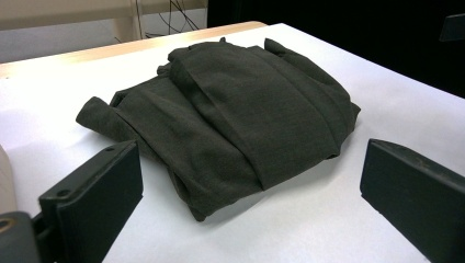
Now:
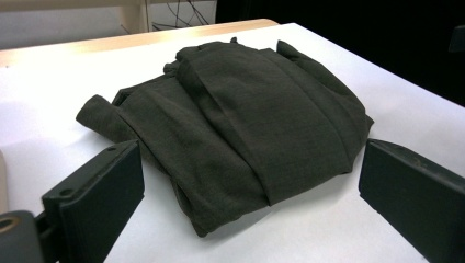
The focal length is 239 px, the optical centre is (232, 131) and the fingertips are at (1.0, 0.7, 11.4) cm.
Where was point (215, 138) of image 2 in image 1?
[208, 130]
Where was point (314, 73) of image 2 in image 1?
[300, 67]
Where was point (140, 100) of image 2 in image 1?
[136, 99]
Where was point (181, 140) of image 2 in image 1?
[176, 133]
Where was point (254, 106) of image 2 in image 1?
[244, 98]
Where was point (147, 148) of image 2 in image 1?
[144, 141]
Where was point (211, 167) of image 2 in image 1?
[205, 155]
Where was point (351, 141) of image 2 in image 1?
[337, 126]
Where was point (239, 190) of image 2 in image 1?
[233, 175]
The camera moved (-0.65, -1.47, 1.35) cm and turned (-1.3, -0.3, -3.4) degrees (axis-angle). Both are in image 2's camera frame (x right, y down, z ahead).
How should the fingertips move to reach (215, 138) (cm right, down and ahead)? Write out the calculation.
In image 1: (208, 130)
Lens distortion: small
Corrected for the turn = (208, 130) rotated by (1.3, 0.3, 3.4) degrees = (210, 123)
Shift in y = 123 - 138 = -15 px
Pixels from centre = 123 - 131 = -8 px
Depth = (focal length · move down - pixels from centre · move ahead) / shift = (239 · (-1.47) - (-8) · 1.35) / (-15) = (-351.33 - (-10.8)) / (-15) = -340.53 / (-15) = 22.7 cm
Right of the camera = (x - centre x) · depth / focal length = (215 - 232) · 22.7 / 239 = -1.6 cm
Down from the camera = (y - centre y) · depth / focal length = (138 - 131) · 22.7 / 239 = 0.7 cm
Offset = (right, down, depth) - fingertips = (-1.6, 0.7, 22.7) - (1.0, 0.7, 11.4) = (-2.6, 0.0, 11.3) cm
Between the fingers? no
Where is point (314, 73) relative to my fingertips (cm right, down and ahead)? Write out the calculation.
In image 1: (300, 67)
Lens distortion: small
Corrected for the turn = (300, 67) rotated by (1.3, 0.3, 3.4) degrees = (306, 65)
Shift in x = 306 - 314 = -8 px, too small to triangulate
Estimated depth ≈ 31.2 cm
Right of the camera = (x - centre x) · depth / focal length = (314 - 232) · 31.2 / 239 = 10.7 cm
Down from the camera = (y - centre y) · depth / focal length = (73 - 131) · 31.2 / 239 = -7.6 cm
Offset = (right, down, depth) - fingertips = (10.7, -7.6, 31.2) - (1.0, 0.7, 11.4) = (9.7, -8.3, 19.8) cm
Between the fingers? no
